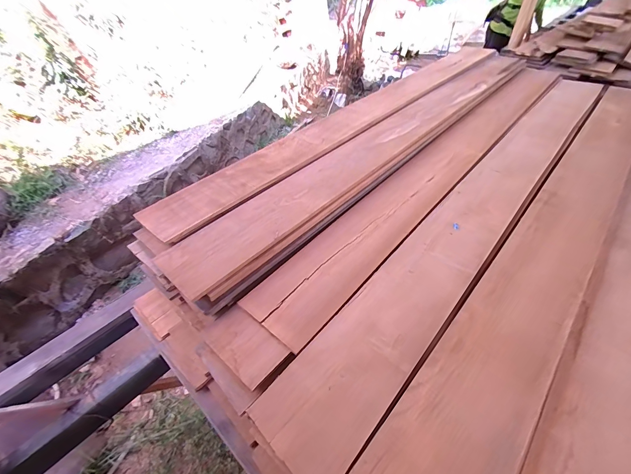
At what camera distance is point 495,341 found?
611 millimetres

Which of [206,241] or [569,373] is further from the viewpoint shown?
[206,241]

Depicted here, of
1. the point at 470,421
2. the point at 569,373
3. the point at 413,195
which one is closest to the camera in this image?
the point at 470,421

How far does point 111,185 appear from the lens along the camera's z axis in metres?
2.18

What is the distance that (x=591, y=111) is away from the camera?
1.41 metres

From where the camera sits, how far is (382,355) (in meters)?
0.60

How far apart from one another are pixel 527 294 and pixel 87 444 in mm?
1726

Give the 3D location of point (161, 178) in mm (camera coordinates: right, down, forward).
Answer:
(-1152, -434, 2210)

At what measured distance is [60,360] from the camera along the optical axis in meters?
0.88

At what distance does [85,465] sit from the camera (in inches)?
47.29

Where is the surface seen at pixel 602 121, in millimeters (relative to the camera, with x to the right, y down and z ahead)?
(1294, -519, 1333)

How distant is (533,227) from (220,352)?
2.950 ft

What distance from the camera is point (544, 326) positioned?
2.052 ft

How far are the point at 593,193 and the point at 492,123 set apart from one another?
554mm

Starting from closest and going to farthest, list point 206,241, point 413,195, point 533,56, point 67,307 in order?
1. point 206,241
2. point 413,195
3. point 67,307
4. point 533,56

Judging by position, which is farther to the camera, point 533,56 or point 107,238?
point 533,56

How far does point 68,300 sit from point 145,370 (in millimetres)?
1379

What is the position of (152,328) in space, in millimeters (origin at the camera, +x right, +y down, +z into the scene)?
(-494, 277, 895)

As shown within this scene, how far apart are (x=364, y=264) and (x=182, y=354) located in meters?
0.56

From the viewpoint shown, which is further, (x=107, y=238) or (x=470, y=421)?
(x=107, y=238)

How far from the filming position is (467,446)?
48.3 cm

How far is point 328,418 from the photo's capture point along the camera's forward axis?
526 millimetres

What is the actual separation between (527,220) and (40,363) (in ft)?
4.88
